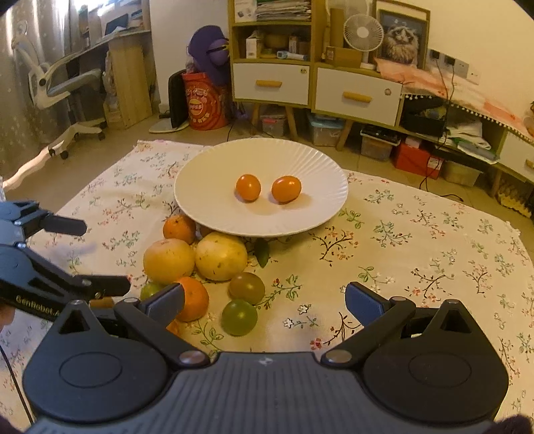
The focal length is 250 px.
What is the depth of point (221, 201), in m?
0.299
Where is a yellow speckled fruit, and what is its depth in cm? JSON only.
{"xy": [169, 259], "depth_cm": 20.9}
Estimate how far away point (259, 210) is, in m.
0.298
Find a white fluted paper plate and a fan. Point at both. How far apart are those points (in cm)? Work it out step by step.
White fluted paper plate: at (204, 186), depth ≈ 30.5 cm
Fan: at (364, 32), depth ≈ 75.3 cm
Difference in the image plane ≈ 92.7 cm
Depth difference = 75.3 - 30.5 = 44.8 cm
Total distance = sqrt(difference in the image plane^2 + depth difference^2) = sqrt(92.7^2 + 44.8^2) = 103.0 cm
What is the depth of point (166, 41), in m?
1.204
